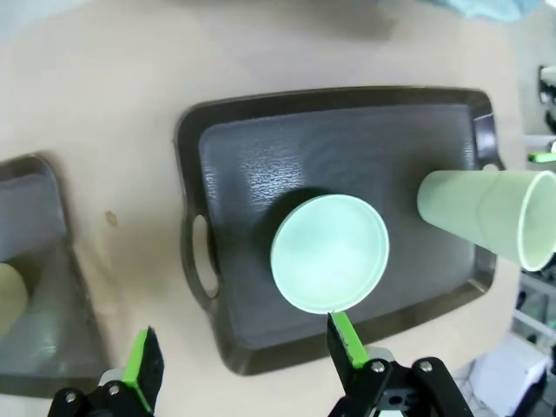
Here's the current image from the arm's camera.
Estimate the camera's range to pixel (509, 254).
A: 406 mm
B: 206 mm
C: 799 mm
B
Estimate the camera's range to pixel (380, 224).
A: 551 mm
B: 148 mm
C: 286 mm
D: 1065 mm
C
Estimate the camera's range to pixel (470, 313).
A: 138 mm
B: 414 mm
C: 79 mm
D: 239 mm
B
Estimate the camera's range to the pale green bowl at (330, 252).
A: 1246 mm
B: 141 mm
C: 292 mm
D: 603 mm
C
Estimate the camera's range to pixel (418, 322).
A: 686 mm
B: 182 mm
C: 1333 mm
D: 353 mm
D
